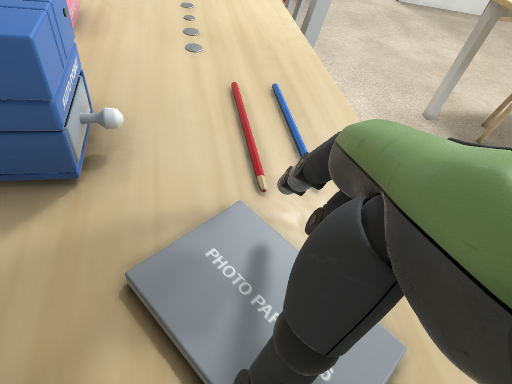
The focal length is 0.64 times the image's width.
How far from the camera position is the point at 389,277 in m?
0.083

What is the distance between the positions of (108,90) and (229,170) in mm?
169

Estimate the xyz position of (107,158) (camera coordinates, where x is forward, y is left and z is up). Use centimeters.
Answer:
(28.6, 12.8, 2.9)

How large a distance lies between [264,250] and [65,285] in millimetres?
128

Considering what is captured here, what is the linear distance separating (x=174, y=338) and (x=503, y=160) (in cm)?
17.6

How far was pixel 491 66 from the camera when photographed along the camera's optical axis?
100.81 inches

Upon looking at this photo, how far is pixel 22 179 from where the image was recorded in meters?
0.249

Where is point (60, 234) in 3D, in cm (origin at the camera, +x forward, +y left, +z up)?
(23.1, 13.5, -2.9)

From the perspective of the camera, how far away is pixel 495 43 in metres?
2.943

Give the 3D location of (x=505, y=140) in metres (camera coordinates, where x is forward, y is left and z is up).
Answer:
(1.846, -1.383, 0.285)

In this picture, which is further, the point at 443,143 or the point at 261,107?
the point at 261,107

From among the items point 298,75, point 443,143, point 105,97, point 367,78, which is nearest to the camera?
point 443,143

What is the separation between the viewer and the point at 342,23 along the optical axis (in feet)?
8.916

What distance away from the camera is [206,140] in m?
0.322

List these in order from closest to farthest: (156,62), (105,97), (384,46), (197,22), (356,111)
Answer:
(105,97) < (156,62) < (197,22) < (356,111) < (384,46)

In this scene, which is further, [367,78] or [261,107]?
[367,78]

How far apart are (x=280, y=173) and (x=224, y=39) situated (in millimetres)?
275

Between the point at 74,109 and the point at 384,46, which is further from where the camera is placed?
the point at 384,46

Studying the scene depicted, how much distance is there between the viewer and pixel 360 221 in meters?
0.087

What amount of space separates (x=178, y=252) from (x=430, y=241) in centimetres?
18.1

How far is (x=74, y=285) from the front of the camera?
20.8cm

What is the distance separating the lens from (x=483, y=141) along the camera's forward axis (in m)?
1.805
